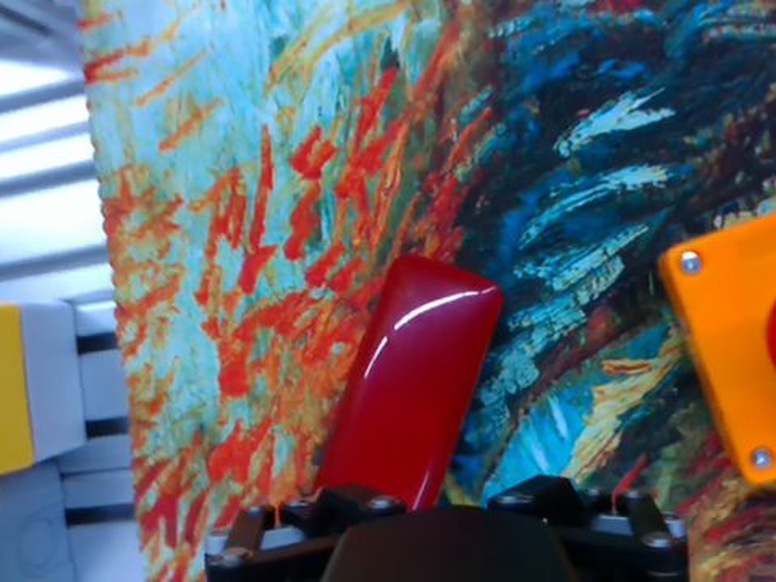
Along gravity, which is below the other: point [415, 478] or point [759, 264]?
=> Point [415, 478]
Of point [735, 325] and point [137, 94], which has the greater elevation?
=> Point [735, 325]
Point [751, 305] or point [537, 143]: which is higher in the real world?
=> Point [751, 305]
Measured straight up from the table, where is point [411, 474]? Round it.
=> 3 cm
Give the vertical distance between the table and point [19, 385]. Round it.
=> 4 cm
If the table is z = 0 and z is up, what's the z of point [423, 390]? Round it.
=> 3 cm
